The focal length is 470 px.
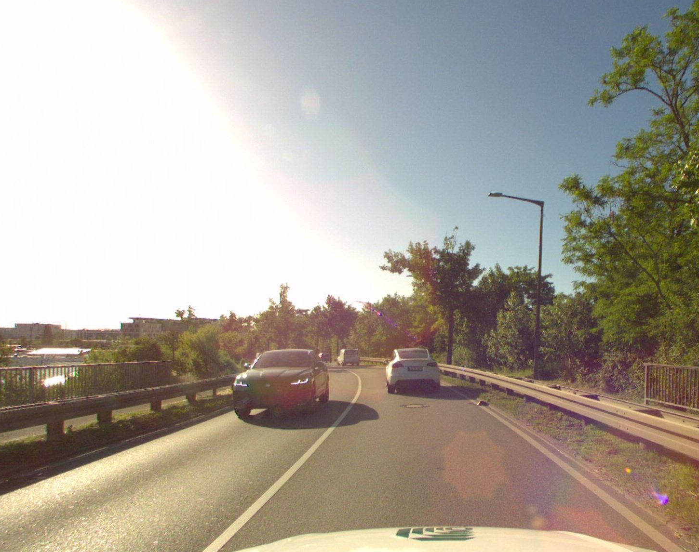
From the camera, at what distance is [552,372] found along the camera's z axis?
67.1ft

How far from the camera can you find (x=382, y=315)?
50.7 m

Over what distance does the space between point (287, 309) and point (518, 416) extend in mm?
50773

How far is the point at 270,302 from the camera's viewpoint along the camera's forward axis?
61.2 m

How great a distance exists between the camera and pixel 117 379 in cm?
1584

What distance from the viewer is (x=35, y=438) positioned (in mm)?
8321

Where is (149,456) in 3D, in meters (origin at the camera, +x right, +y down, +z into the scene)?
(-3.02, 2.76, 7.47)

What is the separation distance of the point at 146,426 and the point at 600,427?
28.9 feet

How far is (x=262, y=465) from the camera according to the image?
21.3 ft

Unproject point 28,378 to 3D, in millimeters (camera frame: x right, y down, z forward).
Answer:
(-7305, 2448, 12018)

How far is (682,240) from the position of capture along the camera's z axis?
12819mm

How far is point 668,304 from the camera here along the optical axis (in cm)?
1147

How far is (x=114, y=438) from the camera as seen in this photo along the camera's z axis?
8.90 m

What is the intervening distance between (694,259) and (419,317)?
65.1 m

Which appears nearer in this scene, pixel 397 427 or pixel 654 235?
pixel 397 427

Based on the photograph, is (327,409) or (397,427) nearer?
(397,427)

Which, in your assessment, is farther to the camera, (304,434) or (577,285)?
(577,285)

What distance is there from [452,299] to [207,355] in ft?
47.3

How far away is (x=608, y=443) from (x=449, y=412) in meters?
5.21

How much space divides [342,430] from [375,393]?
785 cm

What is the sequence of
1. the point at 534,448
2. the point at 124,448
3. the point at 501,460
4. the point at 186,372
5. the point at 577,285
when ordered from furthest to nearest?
the point at 186,372, the point at 577,285, the point at 124,448, the point at 534,448, the point at 501,460

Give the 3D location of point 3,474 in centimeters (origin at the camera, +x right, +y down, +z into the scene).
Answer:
(-446, 261, 667)

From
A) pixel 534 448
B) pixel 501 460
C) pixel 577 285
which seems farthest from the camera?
pixel 577 285
